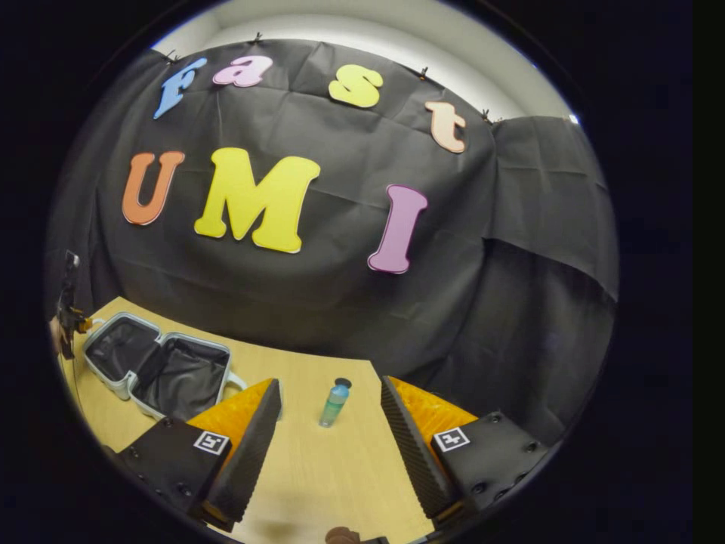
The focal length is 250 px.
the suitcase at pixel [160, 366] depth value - 0.419 metres
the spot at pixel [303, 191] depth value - 0.670 metres
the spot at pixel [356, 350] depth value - 0.864 metres
